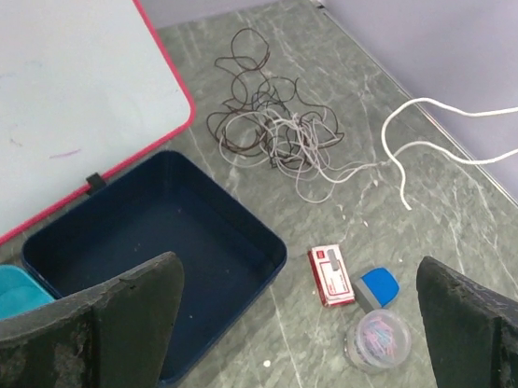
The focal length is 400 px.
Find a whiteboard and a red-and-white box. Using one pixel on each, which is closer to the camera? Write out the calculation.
Whiteboard: pixel (55, 96), depth ≈ 38.9 cm
Red-and-white box: pixel (336, 292), depth ≈ 46.7 cm
Depths: 38.9 < 46.7
Answer: whiteboard
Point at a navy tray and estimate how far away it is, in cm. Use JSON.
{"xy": [162, 211], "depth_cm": 46.3}
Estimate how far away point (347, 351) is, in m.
0.43
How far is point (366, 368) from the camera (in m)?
0.43
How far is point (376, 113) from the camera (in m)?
0.67
